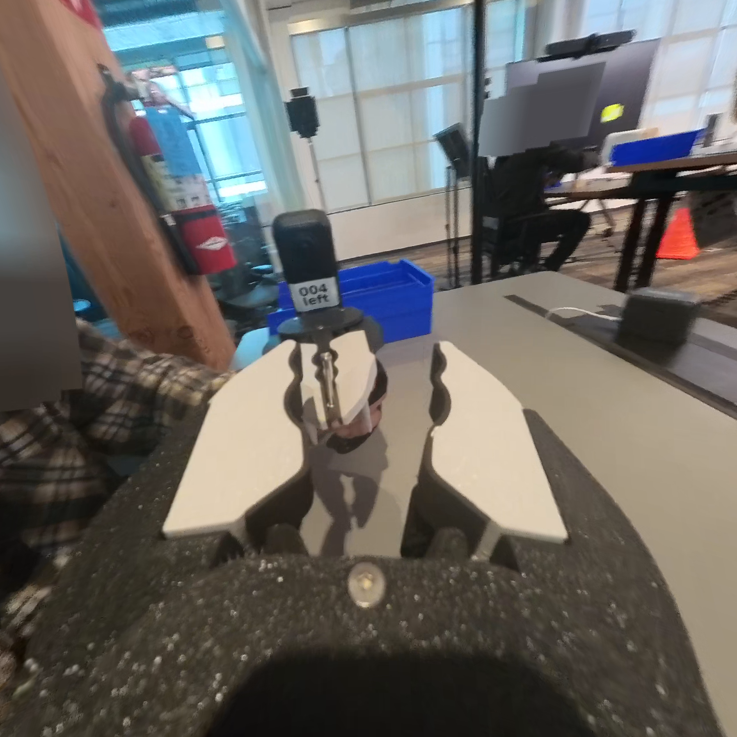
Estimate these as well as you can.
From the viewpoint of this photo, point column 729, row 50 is 447.1 centimeters away.
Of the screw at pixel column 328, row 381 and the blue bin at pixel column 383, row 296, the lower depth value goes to the screw.
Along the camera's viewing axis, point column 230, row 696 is 3.9 centimeters out.
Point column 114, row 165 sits 58.1 centimeters from the camera.
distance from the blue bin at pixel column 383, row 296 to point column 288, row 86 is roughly 498.3 centimeters
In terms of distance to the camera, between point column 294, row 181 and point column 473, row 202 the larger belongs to point column 294, row 181.
